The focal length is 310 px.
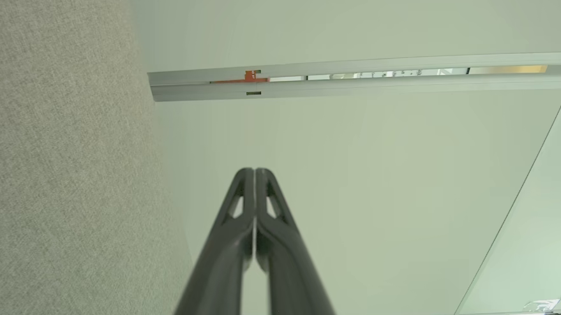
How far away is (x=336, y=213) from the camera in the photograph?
962 mm

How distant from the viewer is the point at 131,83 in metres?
0.318

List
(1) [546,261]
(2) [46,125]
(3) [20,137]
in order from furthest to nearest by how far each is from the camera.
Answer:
(1) [546,261] → (2) [46,125] → (3) [20,137]

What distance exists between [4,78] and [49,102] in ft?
0.116

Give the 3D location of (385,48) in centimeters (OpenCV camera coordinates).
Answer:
(22.5, -23.5, 70.2)

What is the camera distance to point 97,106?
0.248 metres

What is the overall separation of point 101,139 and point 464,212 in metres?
1.021

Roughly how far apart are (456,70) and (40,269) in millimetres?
831

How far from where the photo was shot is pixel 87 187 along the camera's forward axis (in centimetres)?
22.6

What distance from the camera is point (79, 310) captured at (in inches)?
8.33

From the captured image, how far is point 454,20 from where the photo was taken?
2.228 feet

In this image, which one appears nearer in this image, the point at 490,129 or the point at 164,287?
the point at 164,287

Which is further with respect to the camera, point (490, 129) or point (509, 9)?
point (490, 129)

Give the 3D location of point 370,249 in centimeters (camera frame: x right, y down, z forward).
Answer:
(29.2, 29.8, 105.3)

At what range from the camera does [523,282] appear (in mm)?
1183

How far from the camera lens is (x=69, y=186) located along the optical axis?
207 millimetres

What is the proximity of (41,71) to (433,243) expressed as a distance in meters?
1.127

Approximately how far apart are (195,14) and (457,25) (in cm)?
54.4

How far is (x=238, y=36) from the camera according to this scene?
668mm

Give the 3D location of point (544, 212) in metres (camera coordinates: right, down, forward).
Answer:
(0.787, 0.166, 0.996)

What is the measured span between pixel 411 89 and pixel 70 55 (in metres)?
0.715

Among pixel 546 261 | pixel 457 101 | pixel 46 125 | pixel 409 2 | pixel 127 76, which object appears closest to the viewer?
pixel 46 125

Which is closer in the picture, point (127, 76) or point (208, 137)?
point (127, 76)
